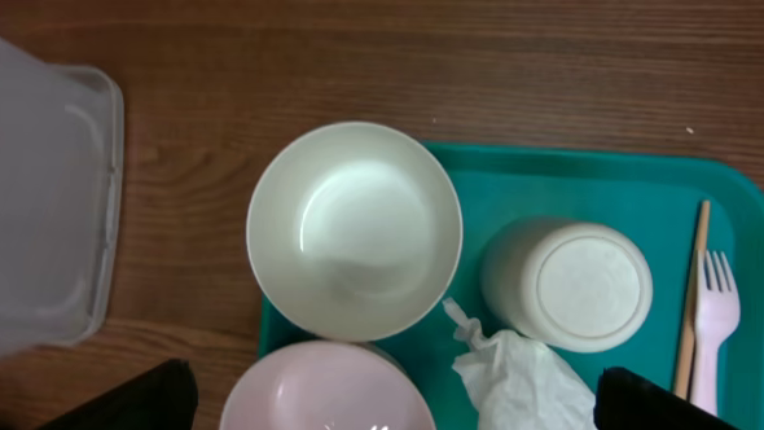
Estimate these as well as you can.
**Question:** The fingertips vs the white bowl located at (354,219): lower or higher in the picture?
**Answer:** Lower.

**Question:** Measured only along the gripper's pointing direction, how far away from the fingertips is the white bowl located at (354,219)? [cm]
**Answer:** 18.0 centimetres.

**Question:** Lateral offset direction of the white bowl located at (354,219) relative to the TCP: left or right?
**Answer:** Left.

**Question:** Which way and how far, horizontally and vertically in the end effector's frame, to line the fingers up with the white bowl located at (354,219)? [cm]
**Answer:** 2.8 centimetres left / 4.0 centimetres down.

